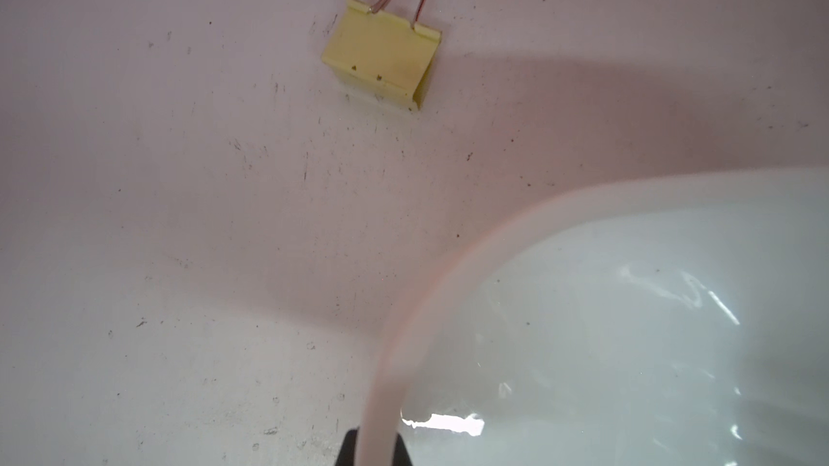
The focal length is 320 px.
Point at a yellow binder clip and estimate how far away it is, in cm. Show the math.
Position in the image: (379, 52)
Edge pixels: (345, 13), (435, 51)
Apparent size = √((435 − 345)² + (51 − 13)²) = 98 px
Actual size ≈ 4.8 cm
Distance = focal length × actual size ÷ apparent size = 320 × 4.8 ÷ 98 = 15.7 cm
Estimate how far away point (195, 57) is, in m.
0.197
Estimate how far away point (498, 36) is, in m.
0.168
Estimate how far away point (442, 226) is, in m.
0.166
